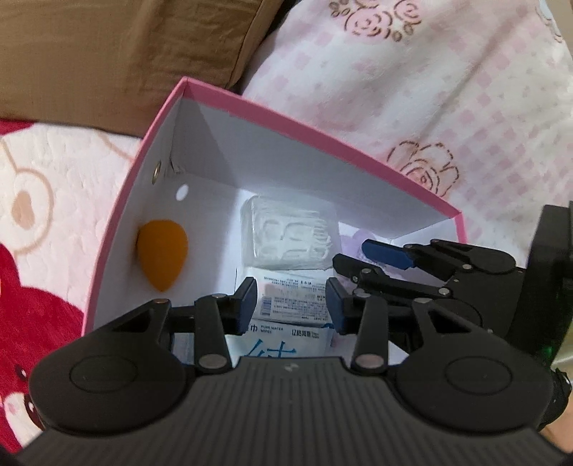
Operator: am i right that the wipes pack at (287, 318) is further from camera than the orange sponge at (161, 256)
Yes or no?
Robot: yes
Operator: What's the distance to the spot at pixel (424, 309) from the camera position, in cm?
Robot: 8 cm
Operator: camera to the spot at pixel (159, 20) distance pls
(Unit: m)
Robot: 0.13 m
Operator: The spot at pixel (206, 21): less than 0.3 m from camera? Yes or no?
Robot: yes
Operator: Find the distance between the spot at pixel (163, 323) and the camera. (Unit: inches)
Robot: 3 in
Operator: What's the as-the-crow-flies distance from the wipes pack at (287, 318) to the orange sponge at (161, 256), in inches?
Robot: 4 in
